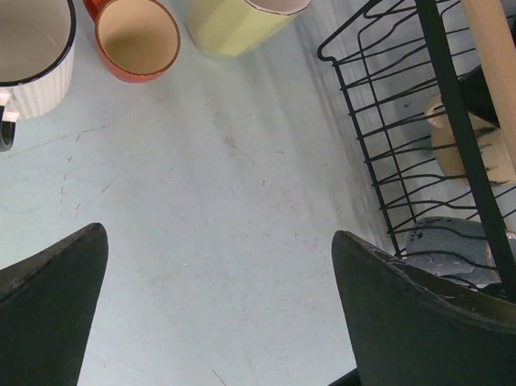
Would panning the wrist camera slightly right bring the small orange-red cup located at x=138, y=31 nearer the image centre?

No.

Which vertical rule-of-thirds line is the small orange-red cup located at x=138, y=31 nearer to: left or right?

Left.

